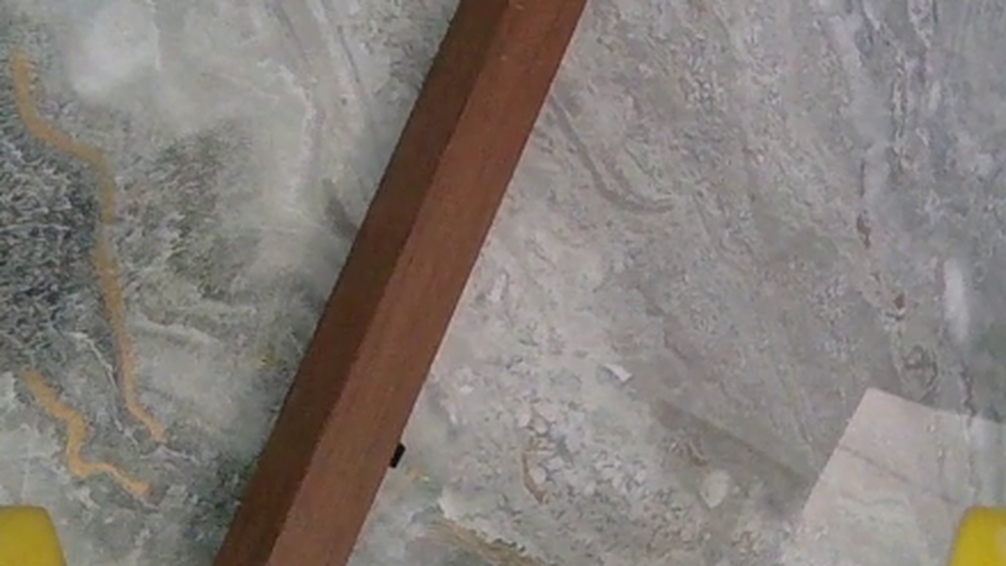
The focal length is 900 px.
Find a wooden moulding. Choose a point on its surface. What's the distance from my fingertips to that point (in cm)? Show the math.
Where the fingertips would meet: pixel (502, 559), depth ≈ 9.3 cm
Wooden moulding: pixel (287, 546), depth ≈ 14.5 cm
Forward = object depth − fingertip depth = 14.5 − 9.3 = 5.2 cm
Right of the fingertips ≈ -3.4 cm
Down from the fingertips ≈ 1.7 cm
Straight-line distance = √(forward² + right² + down²) = √(5.2² + (-3.4)² + 1.7²) = 6.4 cm
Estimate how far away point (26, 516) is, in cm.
8.8
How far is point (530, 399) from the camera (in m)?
0.188
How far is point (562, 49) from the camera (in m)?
0.161
